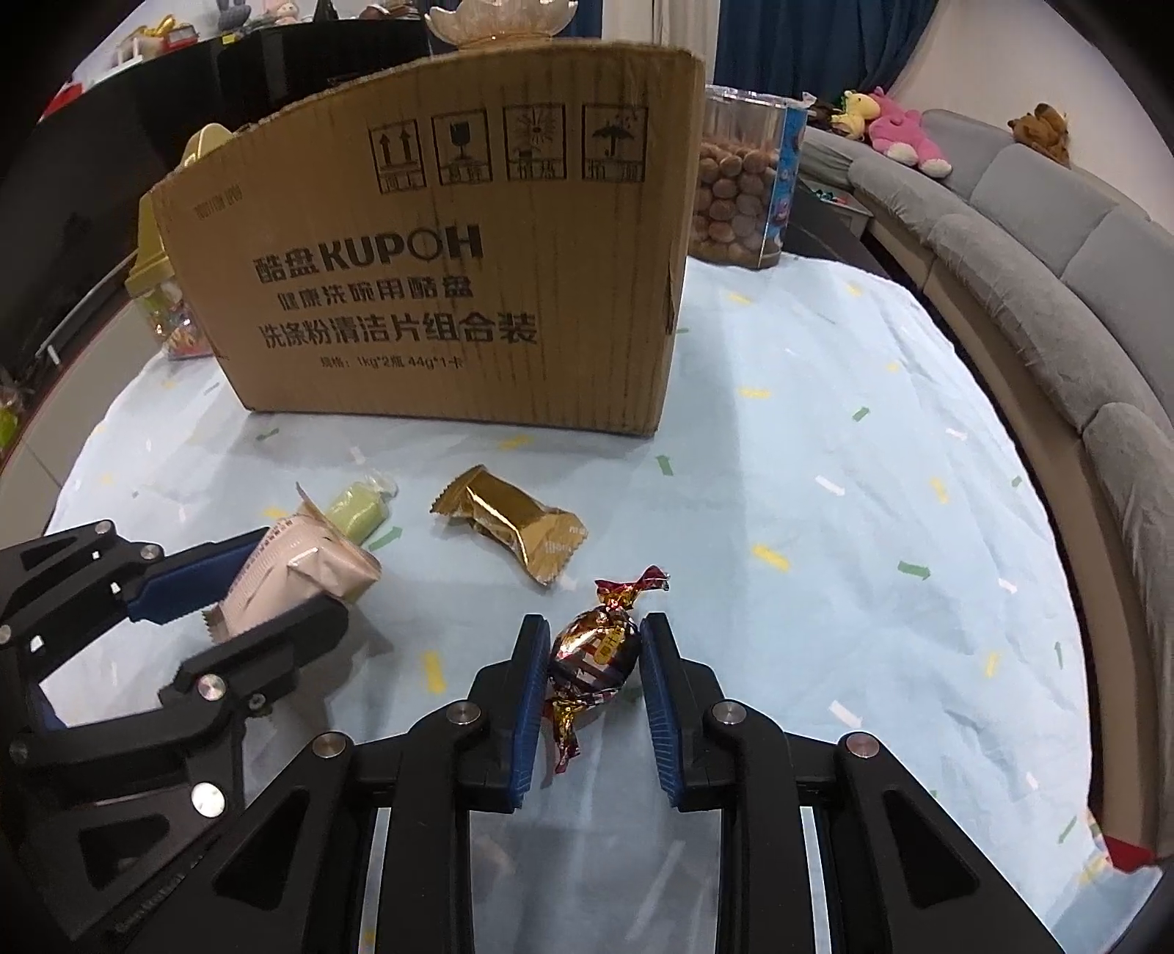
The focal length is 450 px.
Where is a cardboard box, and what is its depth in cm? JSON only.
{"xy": [441, 294], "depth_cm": 13.9}
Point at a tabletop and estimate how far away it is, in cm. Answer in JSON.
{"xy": [844, 441], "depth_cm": 19.2}
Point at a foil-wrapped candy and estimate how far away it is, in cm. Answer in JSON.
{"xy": [599, 646], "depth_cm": 11.3}
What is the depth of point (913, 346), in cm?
24.5
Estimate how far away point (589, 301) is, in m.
0.137
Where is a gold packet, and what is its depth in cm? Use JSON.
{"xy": [514, 525], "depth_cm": 15.2}
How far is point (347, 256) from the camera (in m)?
0.125
